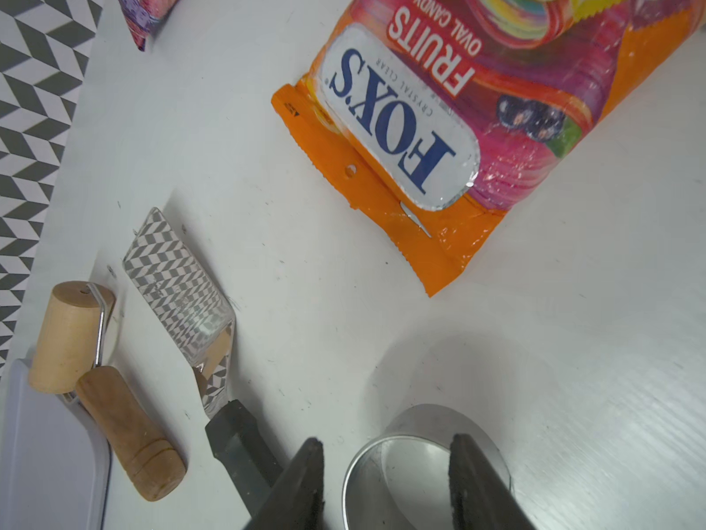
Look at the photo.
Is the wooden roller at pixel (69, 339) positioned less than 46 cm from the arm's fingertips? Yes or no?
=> Yes.
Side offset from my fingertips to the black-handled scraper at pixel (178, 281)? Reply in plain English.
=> My estimate is 13.2 cm to the left.
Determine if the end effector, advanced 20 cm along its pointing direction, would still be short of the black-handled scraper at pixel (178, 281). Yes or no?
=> No.
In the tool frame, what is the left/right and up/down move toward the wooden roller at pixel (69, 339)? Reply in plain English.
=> You'd move 25.0 cm to the left and 7.0 cm down.
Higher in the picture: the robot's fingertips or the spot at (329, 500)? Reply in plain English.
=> In the picture, the robot's fingertips appear higher than the spot at (329, 500).
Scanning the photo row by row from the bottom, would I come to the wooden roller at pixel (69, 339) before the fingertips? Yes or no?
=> No.
